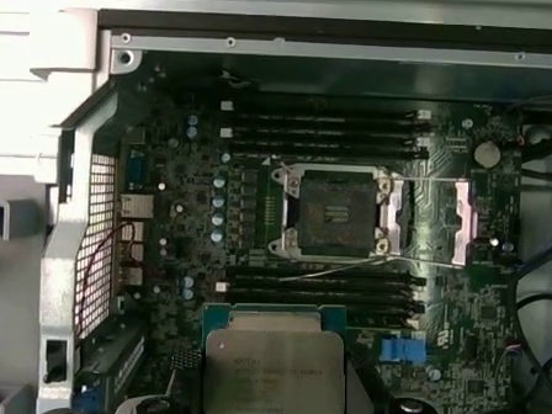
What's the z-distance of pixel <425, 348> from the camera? 0.393 m.
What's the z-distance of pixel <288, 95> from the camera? 0.375 m.
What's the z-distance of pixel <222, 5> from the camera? 0.392 m.
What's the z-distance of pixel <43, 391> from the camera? 0.228 m.
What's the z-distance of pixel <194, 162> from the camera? 0.374 m.
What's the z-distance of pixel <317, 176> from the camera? 0.379 m.
